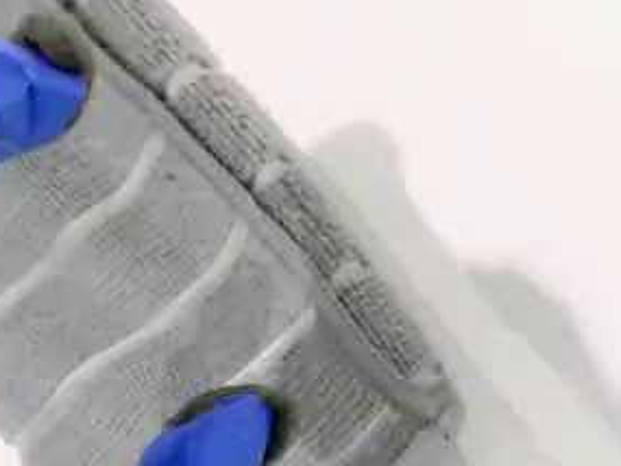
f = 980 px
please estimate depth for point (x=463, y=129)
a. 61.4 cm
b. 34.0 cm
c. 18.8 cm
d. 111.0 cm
c
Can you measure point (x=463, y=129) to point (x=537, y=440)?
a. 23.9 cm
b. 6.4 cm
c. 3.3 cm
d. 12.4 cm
b
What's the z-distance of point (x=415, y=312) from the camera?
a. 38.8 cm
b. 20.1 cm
b
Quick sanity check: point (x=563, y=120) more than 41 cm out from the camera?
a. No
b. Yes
a
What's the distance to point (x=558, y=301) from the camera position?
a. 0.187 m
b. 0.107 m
a
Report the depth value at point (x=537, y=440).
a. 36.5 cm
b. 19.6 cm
b
